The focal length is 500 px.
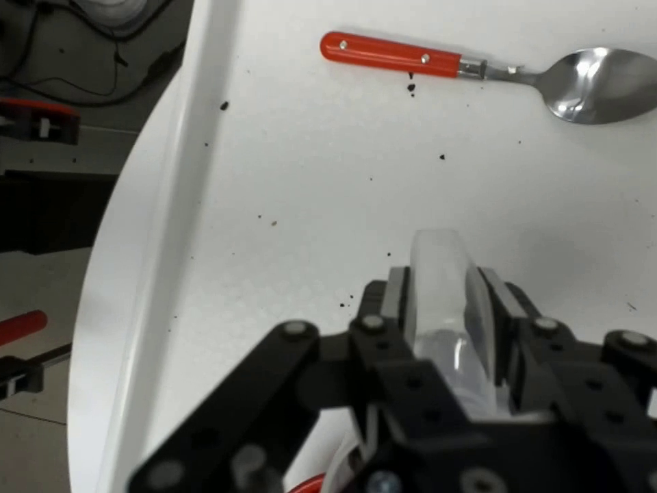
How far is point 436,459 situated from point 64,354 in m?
0.457

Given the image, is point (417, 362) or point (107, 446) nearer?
point (417, 362)

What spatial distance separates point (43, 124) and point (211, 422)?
34.4 cm

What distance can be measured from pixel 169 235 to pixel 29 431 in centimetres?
146.6

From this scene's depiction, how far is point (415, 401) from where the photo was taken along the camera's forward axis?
9.1 centimetres

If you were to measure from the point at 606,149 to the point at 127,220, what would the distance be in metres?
0.326

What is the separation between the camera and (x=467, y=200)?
1.000 ft

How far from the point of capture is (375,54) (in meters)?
0.300

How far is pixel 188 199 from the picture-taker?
0.352 metres

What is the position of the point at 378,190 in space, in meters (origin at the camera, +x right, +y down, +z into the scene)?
(0.032, -0.036, 0.320)

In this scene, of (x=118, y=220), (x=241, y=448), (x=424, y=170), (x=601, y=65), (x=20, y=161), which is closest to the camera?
(x=241, y=448)

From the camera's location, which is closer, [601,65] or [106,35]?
[601,65]

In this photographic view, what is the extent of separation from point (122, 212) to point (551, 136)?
30.2 cm

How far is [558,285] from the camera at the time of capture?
0.296 m

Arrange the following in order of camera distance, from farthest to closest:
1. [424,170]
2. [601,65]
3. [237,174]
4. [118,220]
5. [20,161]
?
[20,161], [118,220], [237,174], [424,170], [601,65]

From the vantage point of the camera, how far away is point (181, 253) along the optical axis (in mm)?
362

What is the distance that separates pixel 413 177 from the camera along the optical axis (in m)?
0.312

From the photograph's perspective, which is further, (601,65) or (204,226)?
(204,226)

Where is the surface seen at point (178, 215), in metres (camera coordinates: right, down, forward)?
(-0.103, -0.022, 0.351)

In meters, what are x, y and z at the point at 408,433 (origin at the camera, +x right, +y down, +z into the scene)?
(0.013, 0.032, 0.084)

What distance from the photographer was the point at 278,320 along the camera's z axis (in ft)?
1.147

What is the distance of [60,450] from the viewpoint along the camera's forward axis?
57.47 inches
